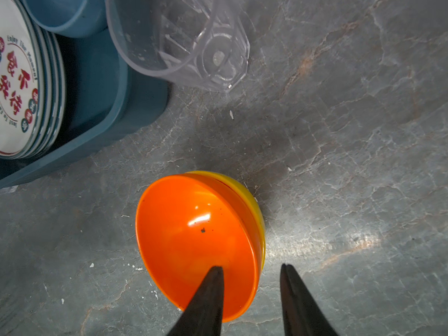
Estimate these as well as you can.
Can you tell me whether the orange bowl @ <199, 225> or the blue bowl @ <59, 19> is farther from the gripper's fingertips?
the blue bowl
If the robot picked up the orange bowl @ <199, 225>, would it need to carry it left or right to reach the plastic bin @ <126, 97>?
left
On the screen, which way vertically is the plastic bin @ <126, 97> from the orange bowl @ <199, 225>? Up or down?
up
